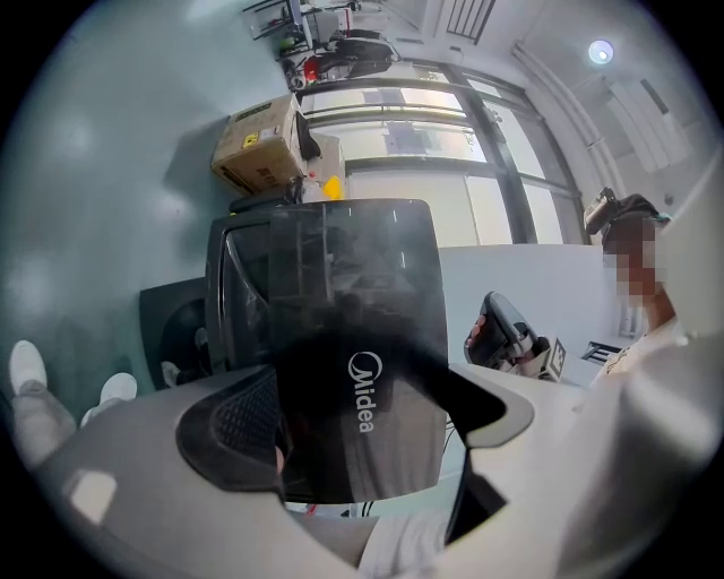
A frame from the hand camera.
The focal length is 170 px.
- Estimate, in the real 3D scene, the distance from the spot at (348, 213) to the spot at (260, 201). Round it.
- My estimate is 103 cm.
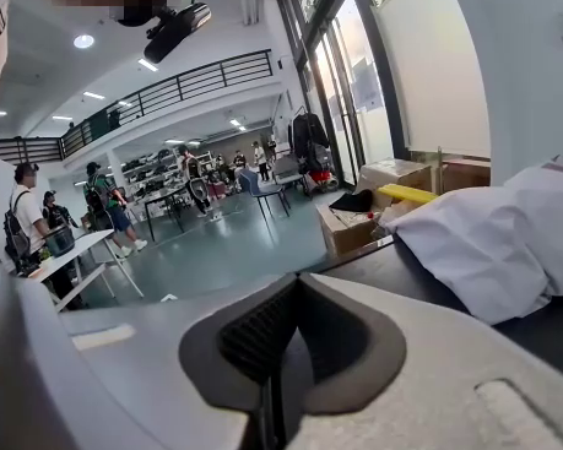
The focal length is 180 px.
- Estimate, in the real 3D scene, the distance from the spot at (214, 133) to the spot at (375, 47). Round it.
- My estimate is 500 cm.
